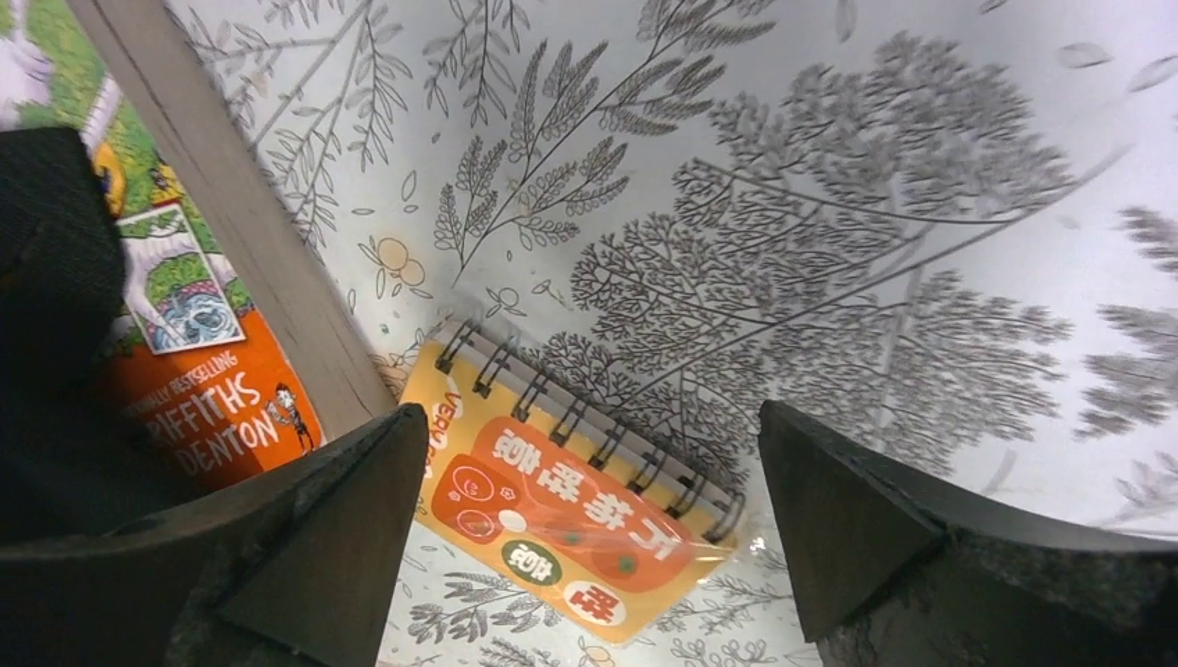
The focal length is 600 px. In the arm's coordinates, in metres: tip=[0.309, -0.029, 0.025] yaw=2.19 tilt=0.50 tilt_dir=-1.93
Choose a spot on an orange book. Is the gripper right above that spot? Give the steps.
Orange book: pixel (193, 375)
Going straight down, the gripper lands at: (615, 372)
Gap right in the image ≈ -0.120 m
Gap up in the image ≈ -0.003 m
Image right, in the arm's axes = (cos(yaw), sin(yaw)) = (cos(2.19), sin(2.19)) = (-0.580, 0.814)
Image up, in the arm's axes = (-sin(yaw), cos(yaw)) = (-0.814, -0.580)
Move = gap right × image right + gap up × image up = -0.120 × (-0.580, 0.814) + (-0.003) × (-0.814, -0.580) = (0.072, -0.096) m
Goal = tip + move = (0.309, -0.029) + (0.072, -0.096) = (0.381, -0.125) m
Length of the move = √(0.072² + (-0.096)²) = 0.120 m
Lined up (within 0.02 m)? 0.120 ≥ 0.02, so no
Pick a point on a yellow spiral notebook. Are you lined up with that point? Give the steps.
Yellow spiral notebook: pixel (553, 493)
Going straight down, the gripper lands at: (615, 372)
Gap right in the image ≈ -0.016 m
Gap up in the image ≈ -0.038 m
Image right, in the arm's axes = (cos(yaw), sin(yaw)) = (cos(2.19), sin(2.19)) = (-0.580, 0.814)
Image up, in the arm's axes = (-sin(yaw), cos(yaw)) = (-0.814, -0.580)
Move = gap right × image right + gap up × image up = -0.016 × (-0.580, 0.814) + (-0.038) × (-0.814, -0.580) = (0.040, 0.009) m
Goal = tip + move = (0.309, -0.029) + (0.040, 0.009) = (0.349, -0.020) m
Length of the move = √(0.040² + 0.009²) = 0.041 m
Lined up (within 0.02 m)? 0.041 ≥ 0.02, so no
